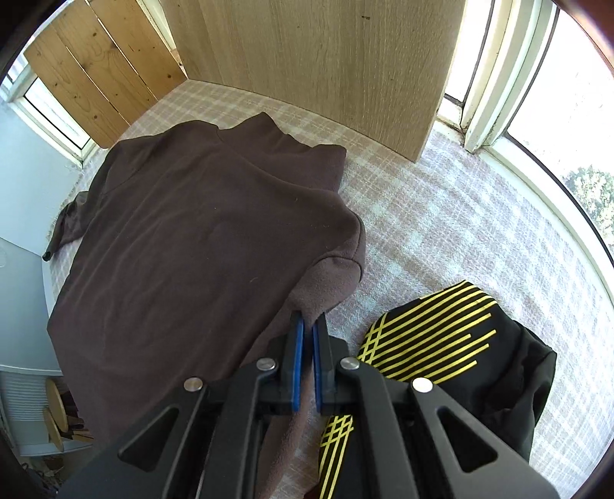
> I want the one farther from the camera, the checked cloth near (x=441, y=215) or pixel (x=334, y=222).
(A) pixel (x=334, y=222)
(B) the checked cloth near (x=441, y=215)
(B) the checked cloth near (x=441, y=215)
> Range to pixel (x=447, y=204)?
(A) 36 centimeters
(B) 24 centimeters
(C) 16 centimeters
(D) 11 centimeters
(B) 24 centimeters
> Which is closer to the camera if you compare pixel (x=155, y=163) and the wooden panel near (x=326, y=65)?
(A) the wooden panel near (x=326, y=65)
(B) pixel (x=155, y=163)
(A) the wooden panel near (x=326, y=65)
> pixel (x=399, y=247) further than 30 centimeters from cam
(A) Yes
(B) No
(B) No
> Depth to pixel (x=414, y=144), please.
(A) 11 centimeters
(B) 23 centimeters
(B) 23 centimeters
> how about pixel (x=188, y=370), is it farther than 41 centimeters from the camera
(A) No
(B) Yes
(A) No
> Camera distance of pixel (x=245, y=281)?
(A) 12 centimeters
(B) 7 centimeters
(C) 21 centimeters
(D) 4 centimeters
(C) 21 centimeters
